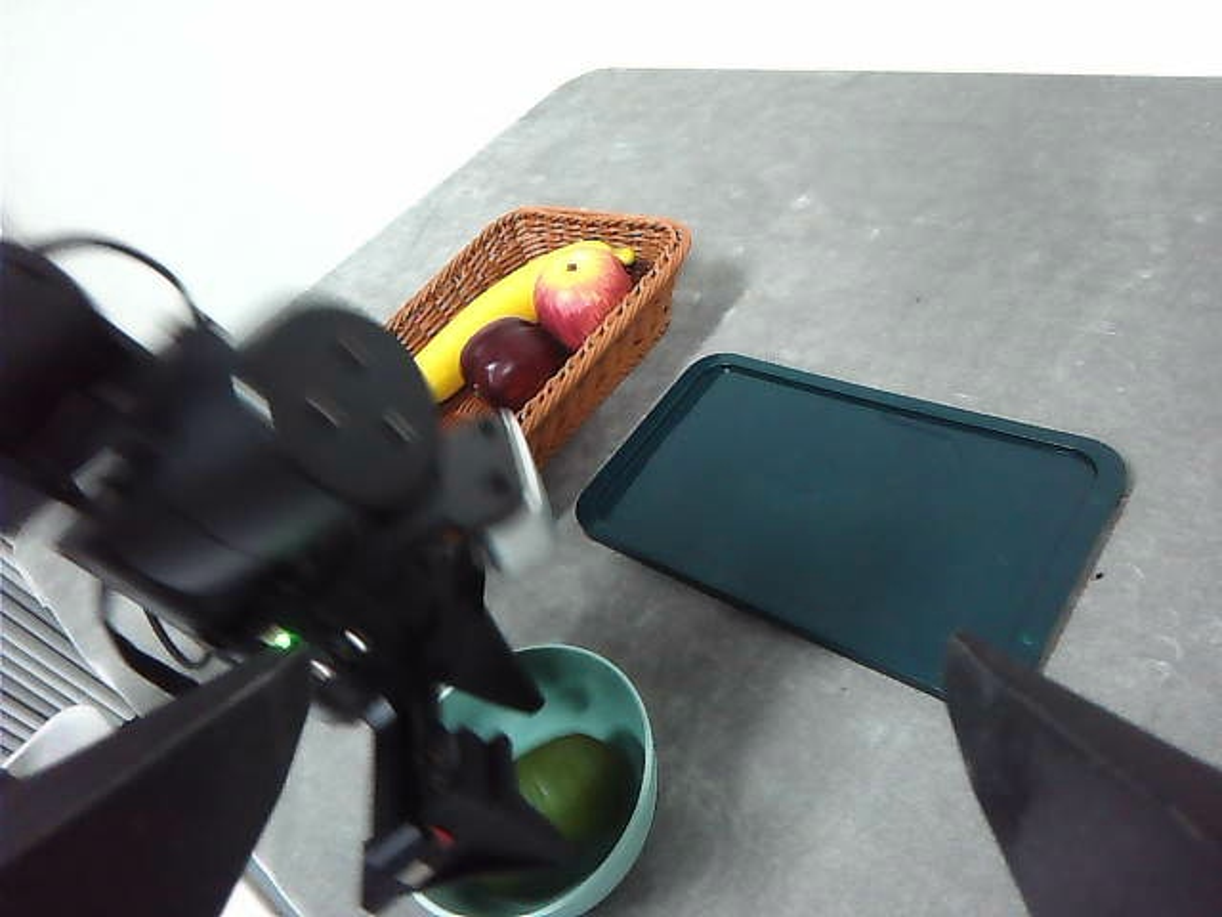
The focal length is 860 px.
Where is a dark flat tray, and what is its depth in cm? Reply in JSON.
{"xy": [858, 505], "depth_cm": 46.6}
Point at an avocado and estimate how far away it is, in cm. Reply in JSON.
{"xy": [575, 786], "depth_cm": 36.3}
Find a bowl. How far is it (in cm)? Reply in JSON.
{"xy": [623, 719], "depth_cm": 39.3}
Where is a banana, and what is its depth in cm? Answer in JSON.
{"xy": [501, 306], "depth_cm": 61.8}
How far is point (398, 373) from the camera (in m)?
0.262
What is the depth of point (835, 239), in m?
0.644
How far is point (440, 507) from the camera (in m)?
0.272
